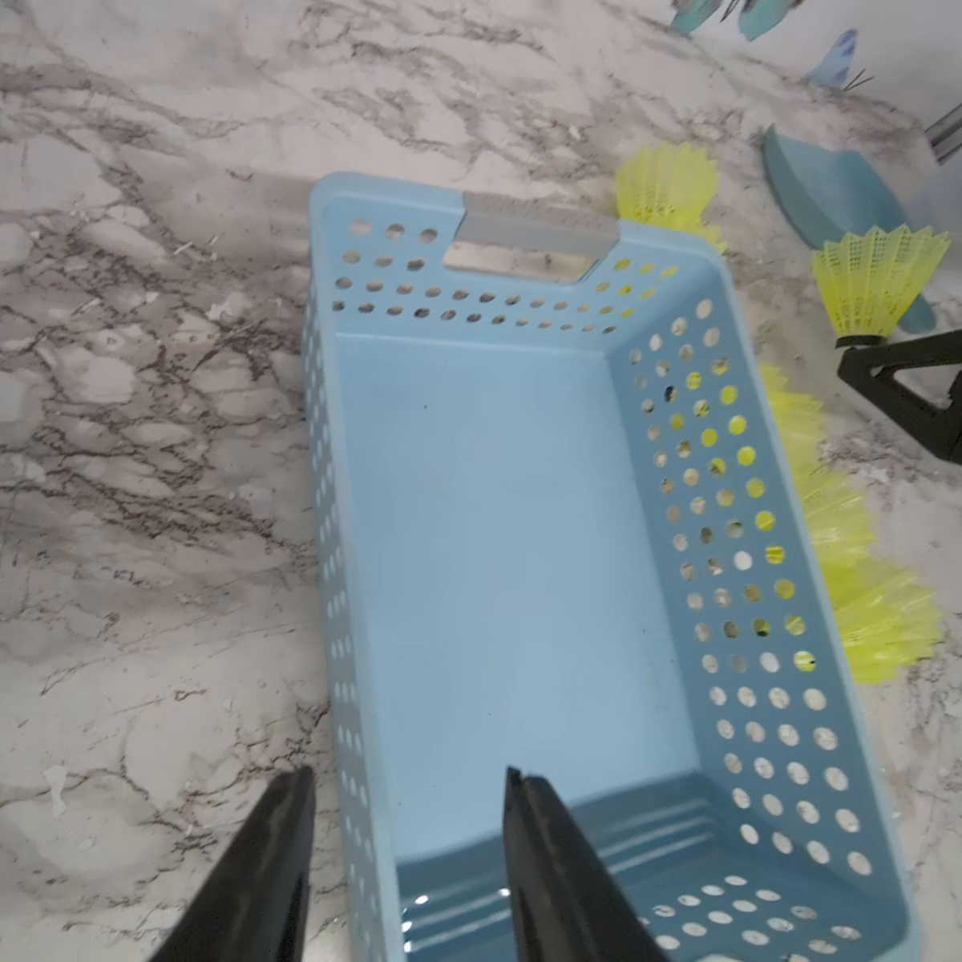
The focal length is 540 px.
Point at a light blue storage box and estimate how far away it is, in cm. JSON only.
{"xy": [576, 619], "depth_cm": 27.7}
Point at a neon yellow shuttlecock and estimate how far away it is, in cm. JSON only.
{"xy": [875, 272], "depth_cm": 30.6}
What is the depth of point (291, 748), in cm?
21.9
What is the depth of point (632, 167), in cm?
34.4
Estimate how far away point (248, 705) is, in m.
0.218
